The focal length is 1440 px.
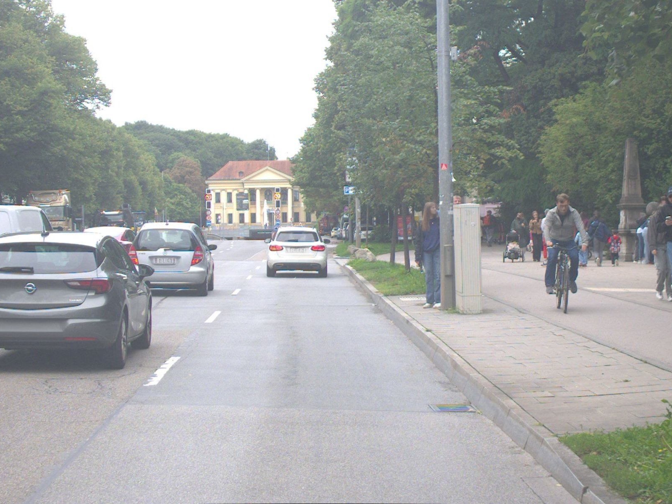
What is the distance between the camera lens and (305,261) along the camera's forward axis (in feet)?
134

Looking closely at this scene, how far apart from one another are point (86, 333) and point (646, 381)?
210 inches

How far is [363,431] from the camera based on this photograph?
10.9 metres

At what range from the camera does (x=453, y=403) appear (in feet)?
41.5

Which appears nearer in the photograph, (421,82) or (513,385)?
(513,385)

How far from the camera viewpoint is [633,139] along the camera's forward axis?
4905 centimetres

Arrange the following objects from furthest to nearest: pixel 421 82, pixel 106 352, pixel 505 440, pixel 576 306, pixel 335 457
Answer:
1. pixel 421 82
2. pixel 576 306
3. pixel 106 352
4. pixel 505 440
5. pixel 335 457

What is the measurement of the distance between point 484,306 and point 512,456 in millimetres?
12023

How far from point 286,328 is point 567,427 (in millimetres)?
10752

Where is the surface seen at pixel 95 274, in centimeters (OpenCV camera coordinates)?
(-238, 22, 1419)

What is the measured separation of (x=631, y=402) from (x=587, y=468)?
103 inches

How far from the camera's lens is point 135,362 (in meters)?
15.6

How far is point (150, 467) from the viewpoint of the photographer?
8.98 m

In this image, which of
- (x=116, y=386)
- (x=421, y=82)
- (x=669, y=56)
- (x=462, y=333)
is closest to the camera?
(x=669, y=56)

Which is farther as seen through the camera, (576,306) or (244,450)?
(576,306)

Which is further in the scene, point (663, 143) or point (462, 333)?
point (663, 143)

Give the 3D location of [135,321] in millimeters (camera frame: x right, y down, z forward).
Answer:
(-2111, 730, 15073)

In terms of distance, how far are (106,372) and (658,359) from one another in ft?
17.9

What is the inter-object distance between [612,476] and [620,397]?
3246mm

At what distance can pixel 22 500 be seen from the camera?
780cm

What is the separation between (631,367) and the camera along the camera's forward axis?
13.5m

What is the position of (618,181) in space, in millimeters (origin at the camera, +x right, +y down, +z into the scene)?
(9820, -2436, 50283)

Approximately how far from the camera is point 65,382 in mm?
13497
